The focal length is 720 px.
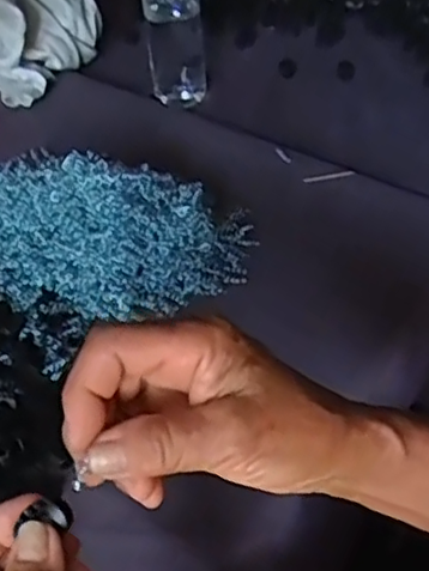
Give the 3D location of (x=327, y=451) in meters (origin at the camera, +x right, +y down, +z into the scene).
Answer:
(0.044, 0.066, 0.283)

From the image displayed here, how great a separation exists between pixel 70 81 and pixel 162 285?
34.7 cm

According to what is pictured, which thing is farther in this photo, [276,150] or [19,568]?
[276,150]

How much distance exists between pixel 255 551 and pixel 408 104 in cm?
53.7

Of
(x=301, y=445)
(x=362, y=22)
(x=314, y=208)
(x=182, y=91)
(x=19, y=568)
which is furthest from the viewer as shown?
(x=362, y=22)

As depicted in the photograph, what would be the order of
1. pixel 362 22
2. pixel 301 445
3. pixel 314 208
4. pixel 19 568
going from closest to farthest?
pixel 19 568
pixel 301 445
pixel 314 208
pixel 362 22

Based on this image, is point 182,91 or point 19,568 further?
point 182,91

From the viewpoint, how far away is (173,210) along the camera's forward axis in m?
0.57

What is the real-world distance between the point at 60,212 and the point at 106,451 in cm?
32.7

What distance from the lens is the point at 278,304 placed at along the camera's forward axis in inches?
22.15

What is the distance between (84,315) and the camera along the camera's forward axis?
1.771ft

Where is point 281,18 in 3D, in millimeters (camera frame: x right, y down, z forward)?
(85, -343, 950)

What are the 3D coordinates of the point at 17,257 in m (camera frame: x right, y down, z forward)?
(-0.152, -0.021, 0.555)

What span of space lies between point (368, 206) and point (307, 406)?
39.9cm

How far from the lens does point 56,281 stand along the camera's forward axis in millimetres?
541

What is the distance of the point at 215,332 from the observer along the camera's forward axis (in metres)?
0.28

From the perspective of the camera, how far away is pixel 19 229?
563 mm

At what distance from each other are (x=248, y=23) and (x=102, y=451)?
2.603ft

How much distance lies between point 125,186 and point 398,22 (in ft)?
1.73

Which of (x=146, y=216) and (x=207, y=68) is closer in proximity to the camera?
(x=146, y=216)

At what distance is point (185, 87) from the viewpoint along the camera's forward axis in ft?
2.68

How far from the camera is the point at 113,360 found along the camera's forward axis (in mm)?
267

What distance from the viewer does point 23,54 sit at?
79.6 cm
